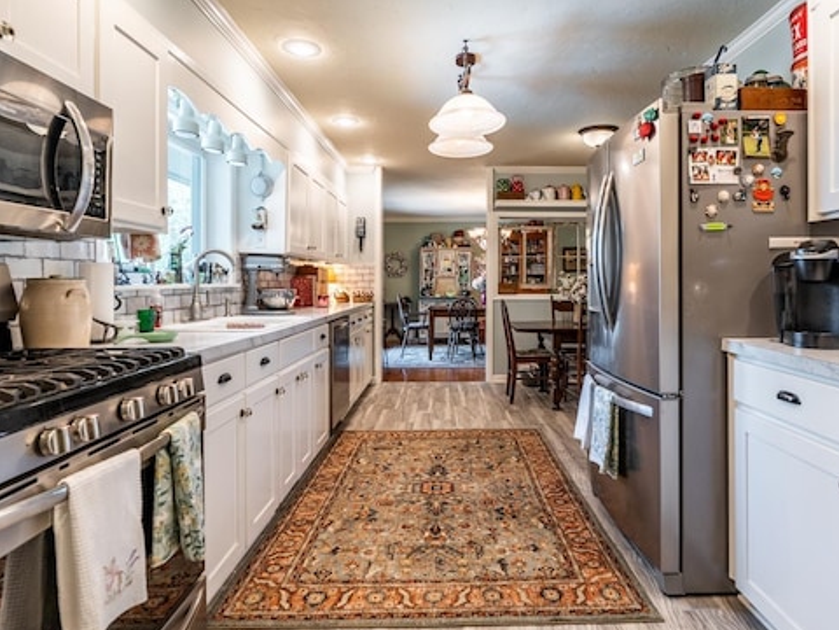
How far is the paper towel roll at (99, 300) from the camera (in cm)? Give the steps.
Endpoints: (95, 261), (100, 339)
Physical size ≈ 25.5 cm
Size in the image = sqrt((100 - 95)^2 + (339 - 261)^2) = 78 px
Focal length ≈ 510 px
Depth = focal length * physical size / size in the image = 510 * 25.5 / 78 = 166.7 cm
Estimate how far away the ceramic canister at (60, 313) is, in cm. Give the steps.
Endpoints: (18, 313), (92, 313)
Physical size ≈ 20.7 cm
Size in the image = 92 - 18 = 74 px
Depth = focal length * physical size / size in the image = 510 * 20.7 / 74 = 142.7 cm
